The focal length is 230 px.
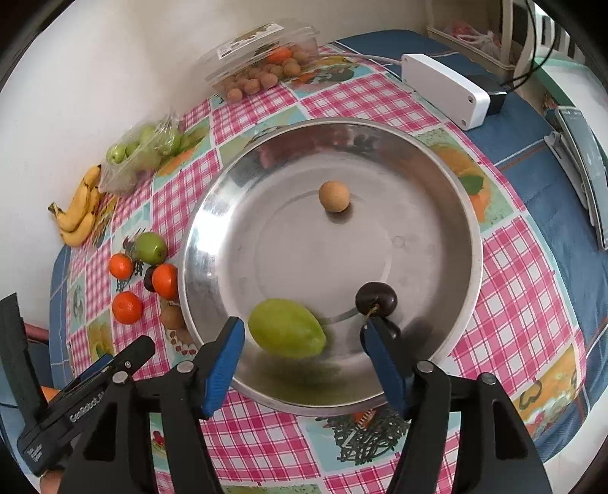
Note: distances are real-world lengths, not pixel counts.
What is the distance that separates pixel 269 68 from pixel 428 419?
0.427 meters

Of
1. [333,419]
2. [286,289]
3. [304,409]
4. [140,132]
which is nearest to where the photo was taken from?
[304,409]

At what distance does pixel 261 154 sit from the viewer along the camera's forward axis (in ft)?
0.677

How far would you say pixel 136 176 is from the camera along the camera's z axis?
11.74 inches

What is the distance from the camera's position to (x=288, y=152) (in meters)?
0.209

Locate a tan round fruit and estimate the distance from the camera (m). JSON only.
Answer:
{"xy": [333, 195], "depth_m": 0.174}

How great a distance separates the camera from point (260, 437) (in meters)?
0.152

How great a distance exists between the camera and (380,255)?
0.172 meters

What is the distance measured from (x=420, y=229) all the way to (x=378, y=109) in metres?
0.156

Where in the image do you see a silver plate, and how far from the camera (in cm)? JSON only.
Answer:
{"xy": [437, 159], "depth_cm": 14.2}

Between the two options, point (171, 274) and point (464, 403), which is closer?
point (464, 403)

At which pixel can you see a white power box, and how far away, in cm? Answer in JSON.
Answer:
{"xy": [445, 89], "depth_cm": 16.2}

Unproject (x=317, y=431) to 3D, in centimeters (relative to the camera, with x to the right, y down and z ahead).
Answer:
(1.1, 12.9, 14.3)

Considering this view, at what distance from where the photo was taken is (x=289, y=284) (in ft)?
0.614

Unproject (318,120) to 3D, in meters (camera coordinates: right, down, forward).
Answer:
(0.015, -0.131, 0.188)

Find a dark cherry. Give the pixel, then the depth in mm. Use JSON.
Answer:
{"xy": [376, 298], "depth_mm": 141}

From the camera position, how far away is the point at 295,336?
0.453 feet

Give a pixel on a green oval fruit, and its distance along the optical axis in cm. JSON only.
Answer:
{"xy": [286, 328], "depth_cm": 13.9}

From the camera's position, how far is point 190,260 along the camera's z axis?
0.628 feet

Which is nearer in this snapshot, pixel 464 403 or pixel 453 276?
pixel 464 403

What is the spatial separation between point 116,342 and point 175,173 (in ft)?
0.854

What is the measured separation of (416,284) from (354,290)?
0.047m
